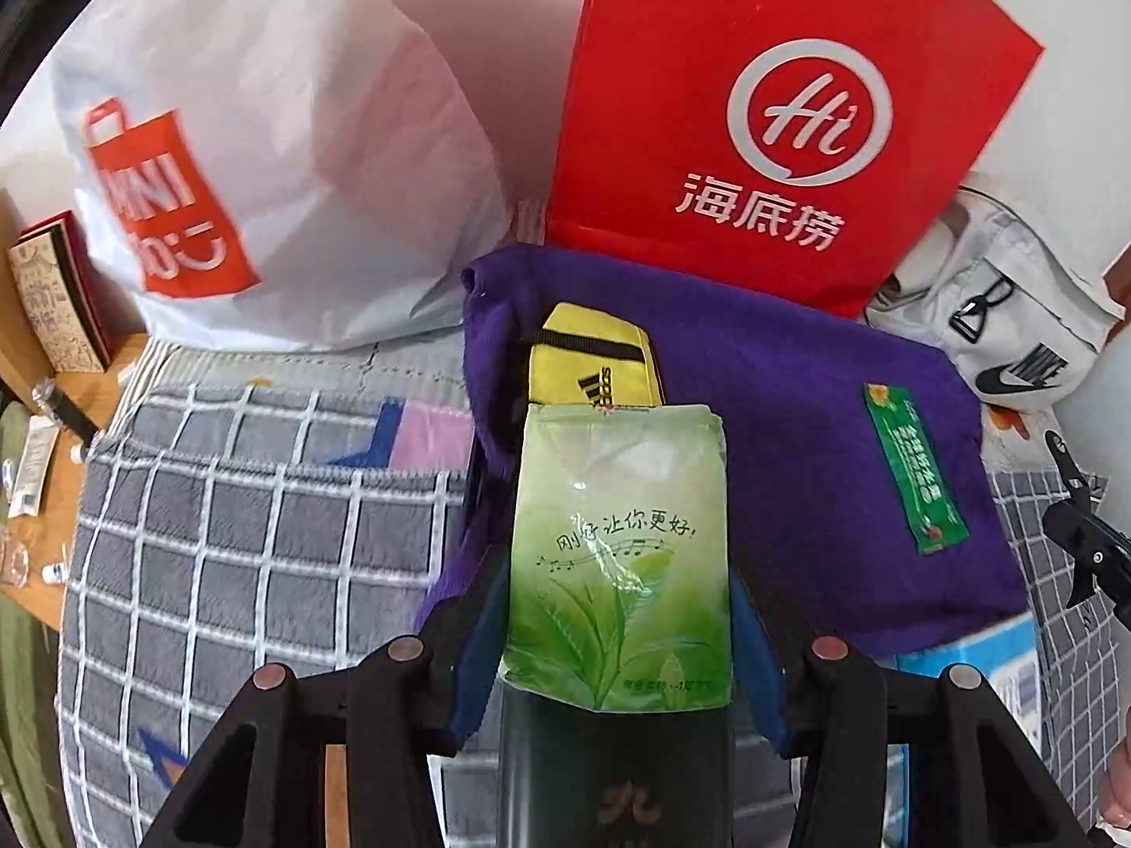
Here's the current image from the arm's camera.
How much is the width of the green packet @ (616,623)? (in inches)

1.9

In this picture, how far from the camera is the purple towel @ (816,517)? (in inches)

9.9

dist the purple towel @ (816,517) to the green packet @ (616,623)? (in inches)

7.5

